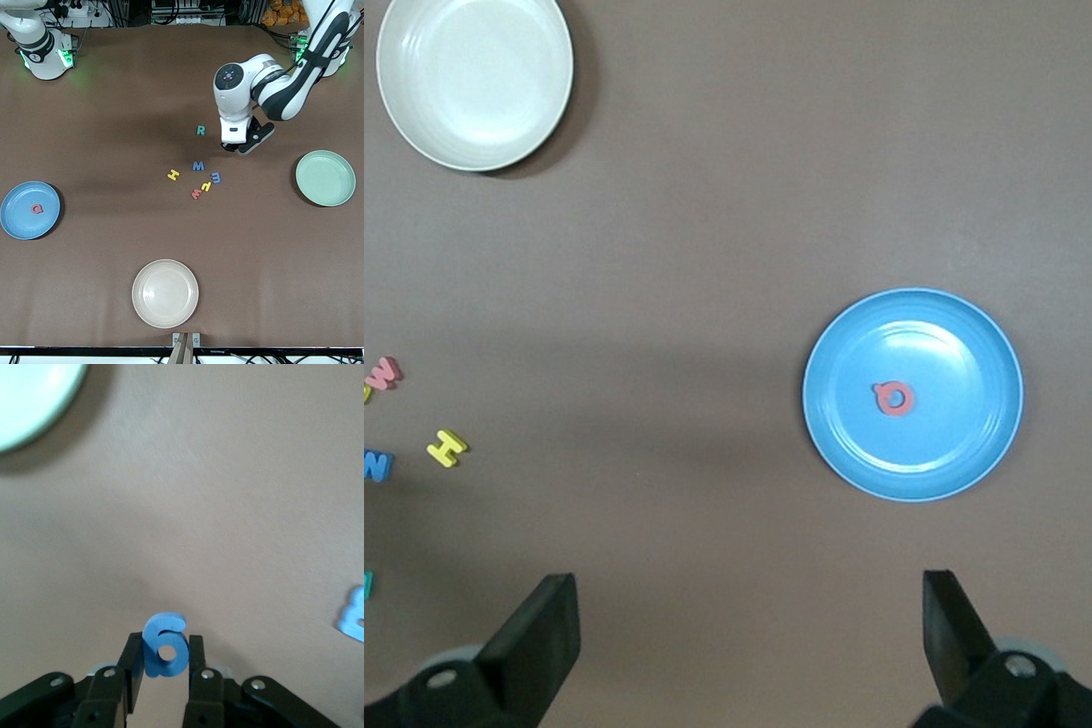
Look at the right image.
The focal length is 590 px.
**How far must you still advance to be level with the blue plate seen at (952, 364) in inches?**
The blue plate seen at (952, 364): 15.1 in.

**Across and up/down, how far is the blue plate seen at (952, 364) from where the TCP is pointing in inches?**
You'd go 6.5 in to the right and 0.7 in up.

